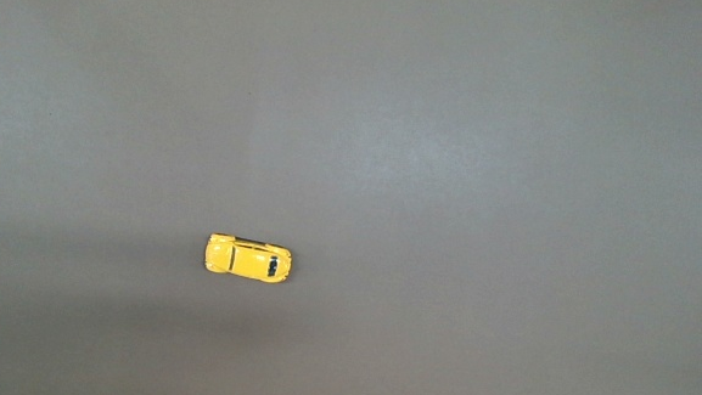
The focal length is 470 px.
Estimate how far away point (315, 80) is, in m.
0.56
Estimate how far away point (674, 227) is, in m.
0.58
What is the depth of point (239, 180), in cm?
58.1
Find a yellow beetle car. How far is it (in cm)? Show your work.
Pixel: (248, 259)
Edge pixels: (206, 250), (290, 267)
Span in pixels = √((290 - 206)² + (267 - 250)²) = 86 px
True span ≈ 10.2 cm
Distance = focal length · true span / span in pixels = 470 · 10.2 / 86 = 55.7 cm
